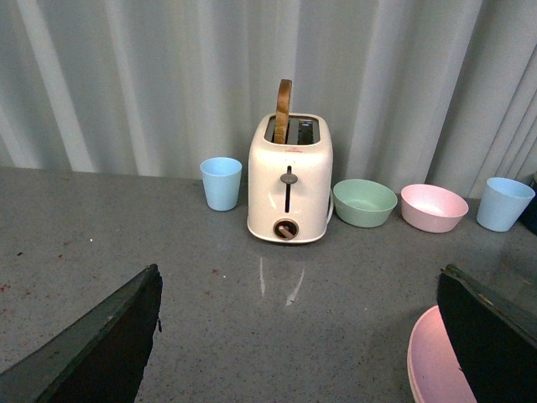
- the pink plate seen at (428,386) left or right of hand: right
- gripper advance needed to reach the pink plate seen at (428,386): 131 mm
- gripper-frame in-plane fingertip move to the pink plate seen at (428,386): right 161 mm; down 271 mm
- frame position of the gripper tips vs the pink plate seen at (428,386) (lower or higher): higher
